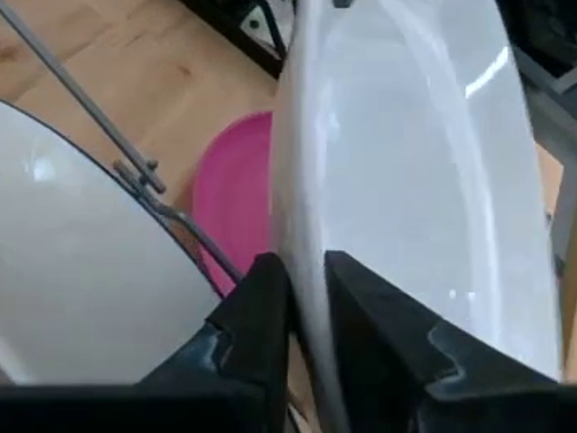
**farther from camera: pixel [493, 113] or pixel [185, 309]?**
pixel [493, 113]

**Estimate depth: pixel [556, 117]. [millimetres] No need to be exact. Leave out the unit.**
2365

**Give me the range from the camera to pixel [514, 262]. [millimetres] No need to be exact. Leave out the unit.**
212

